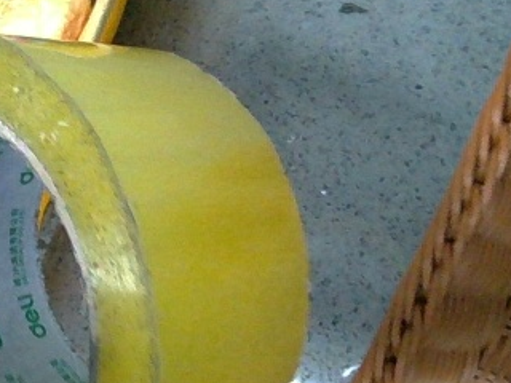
approach-axis distance from the fingertips to the tape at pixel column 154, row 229:
0.014 meters
sideways move to the tape:
left by 0.013 meters
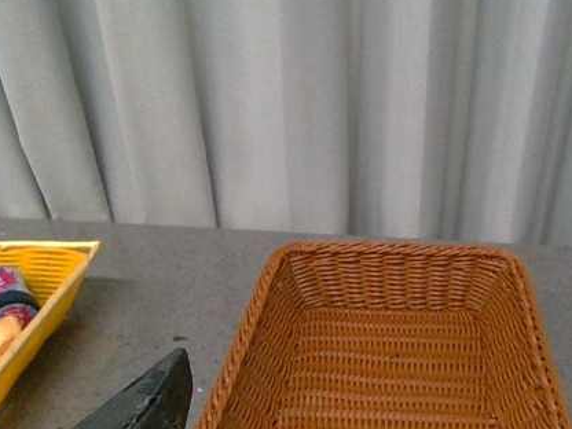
approach-axis distance from the fingertips to the basket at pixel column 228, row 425:
0.180 meters
sideways move to the basket:
left by 0.098 meters
